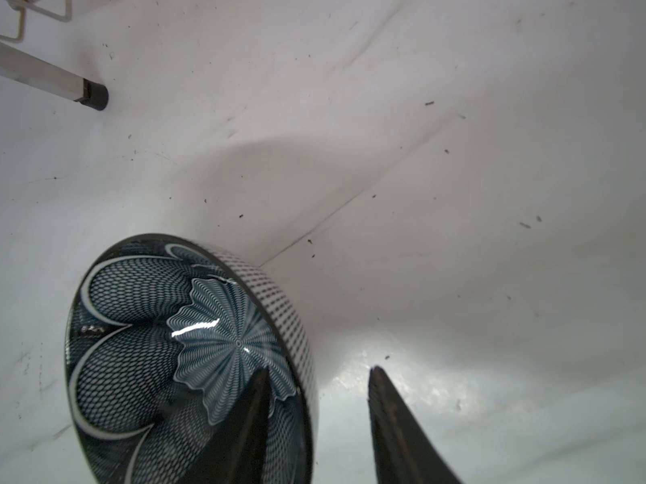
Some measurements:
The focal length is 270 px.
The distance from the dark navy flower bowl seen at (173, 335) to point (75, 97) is 15.0 centimeters.
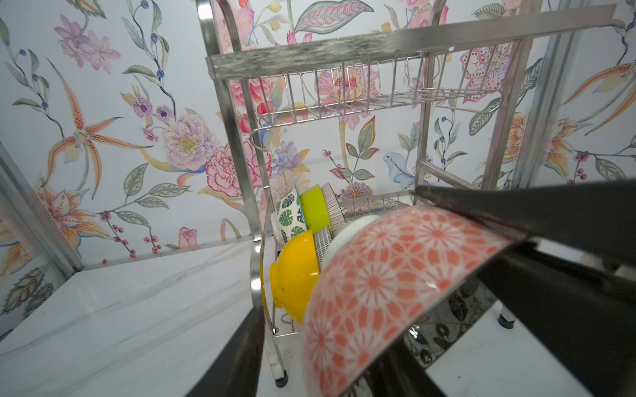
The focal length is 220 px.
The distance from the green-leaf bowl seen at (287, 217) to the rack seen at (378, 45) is 25.3 centimeters.
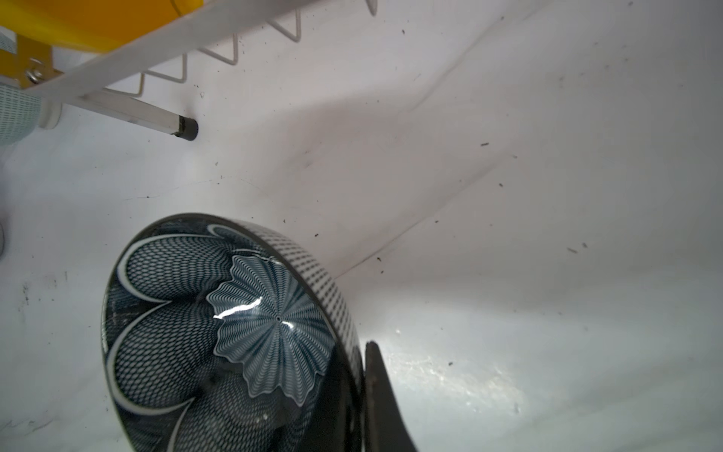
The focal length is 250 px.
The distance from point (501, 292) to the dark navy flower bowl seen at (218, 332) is 14.4 centimeters.
